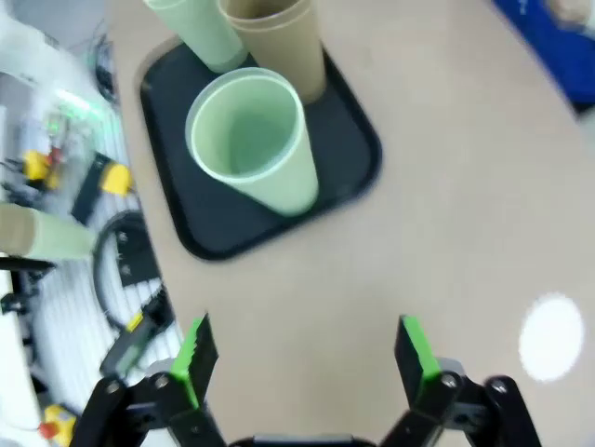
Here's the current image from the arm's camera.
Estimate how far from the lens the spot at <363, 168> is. 373 mm.
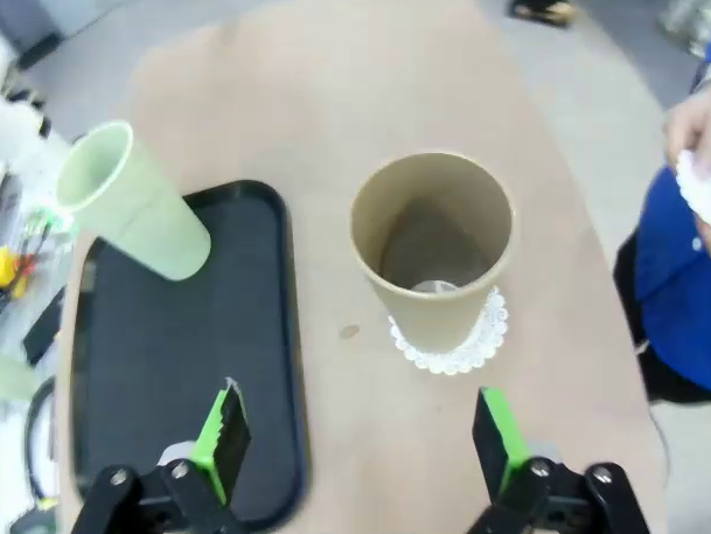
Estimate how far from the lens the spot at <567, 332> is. 316 mm.
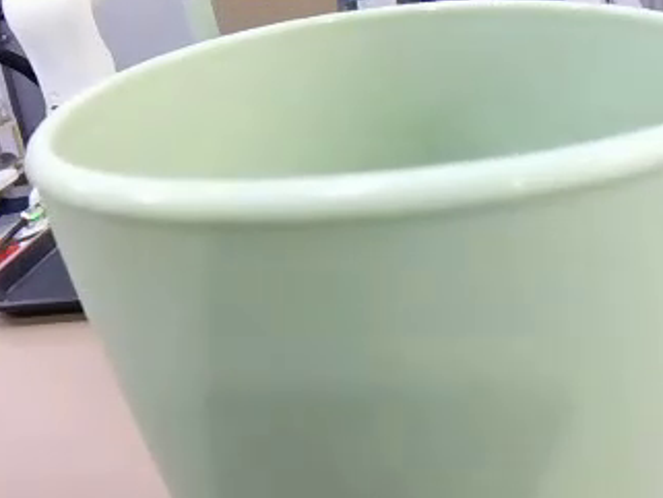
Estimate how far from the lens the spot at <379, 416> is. 62 mm.
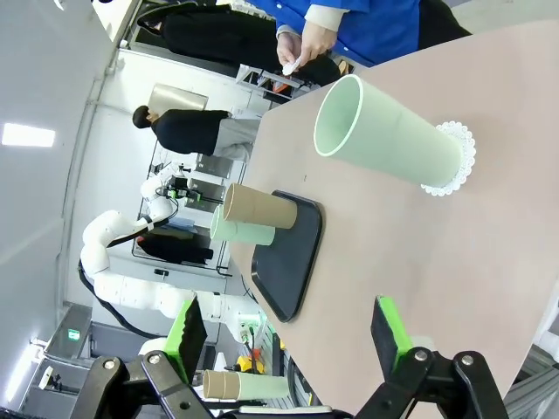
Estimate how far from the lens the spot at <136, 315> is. 4138 mm.
